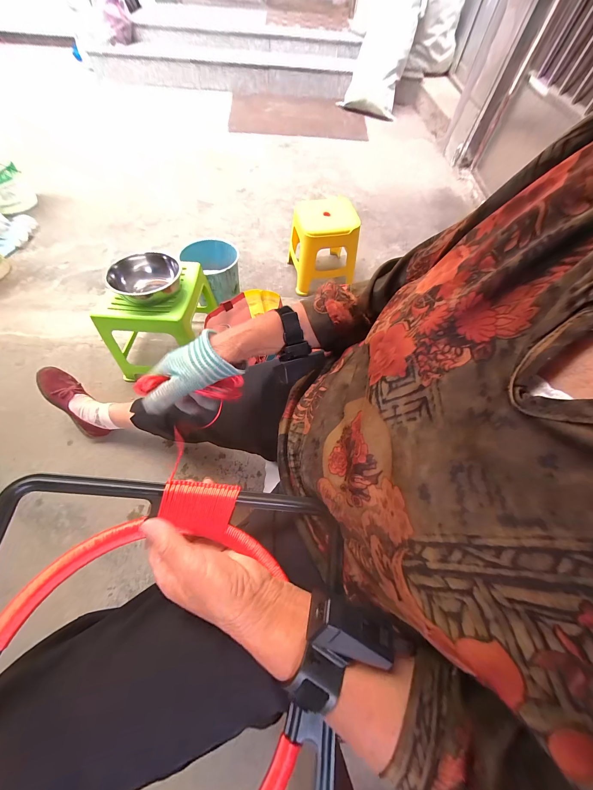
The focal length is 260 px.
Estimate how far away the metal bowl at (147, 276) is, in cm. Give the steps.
Edge pixels: (107, 285), (180, 265)
Real size ≈ 22.3 cm
Size in pixels = √((180 - 107)² + (285 - 265)²) = 76 px
Depth = focal length · real size / size in pixels = 260 · 22.3 / 76 = 76.3 cm
